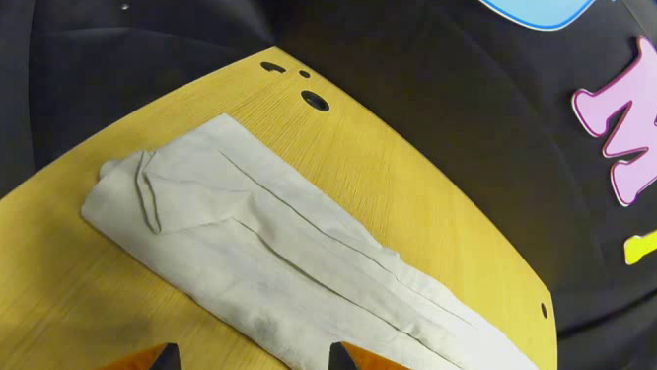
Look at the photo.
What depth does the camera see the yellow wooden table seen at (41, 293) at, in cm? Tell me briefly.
11.7 centimeters or so.
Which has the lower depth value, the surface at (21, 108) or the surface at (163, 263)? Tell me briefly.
The surface at (163, 263) is closer to the camera.
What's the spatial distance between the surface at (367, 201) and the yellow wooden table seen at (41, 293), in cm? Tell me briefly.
It comes to 37.0 centimeters.
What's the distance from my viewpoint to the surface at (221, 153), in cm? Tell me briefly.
The camera is 29.2 centimeters from the surface at (221, 153).
